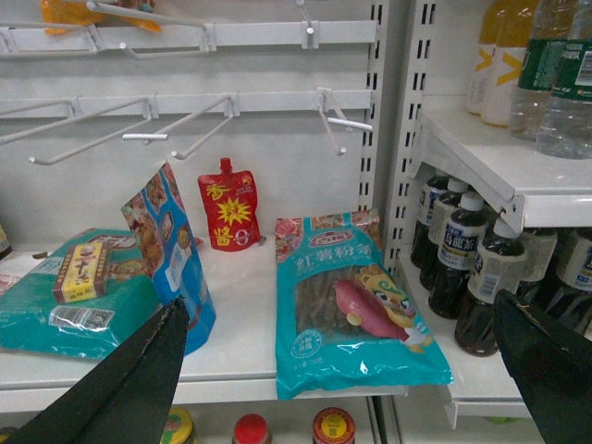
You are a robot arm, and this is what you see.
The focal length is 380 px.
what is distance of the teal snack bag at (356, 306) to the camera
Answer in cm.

Around 49.8 centimeters.

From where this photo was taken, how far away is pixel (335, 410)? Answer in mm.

Pixel (335, 410) sits about 647 millimeters away.

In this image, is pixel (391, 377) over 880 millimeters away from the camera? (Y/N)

N

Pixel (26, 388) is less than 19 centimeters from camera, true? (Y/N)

N

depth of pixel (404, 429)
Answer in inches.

I'd say 28.5 inches.

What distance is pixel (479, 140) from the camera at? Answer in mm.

484 millimeters or so.

